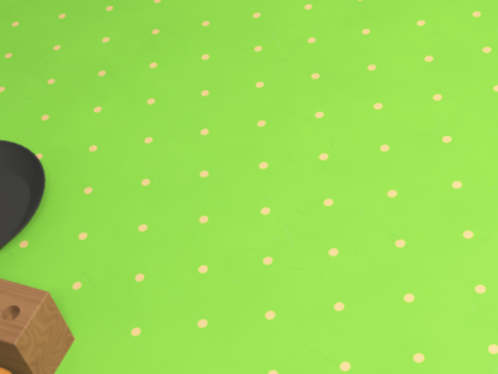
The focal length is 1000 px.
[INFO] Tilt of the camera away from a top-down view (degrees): 43
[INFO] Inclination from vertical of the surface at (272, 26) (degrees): 90
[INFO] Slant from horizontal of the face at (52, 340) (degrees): 90
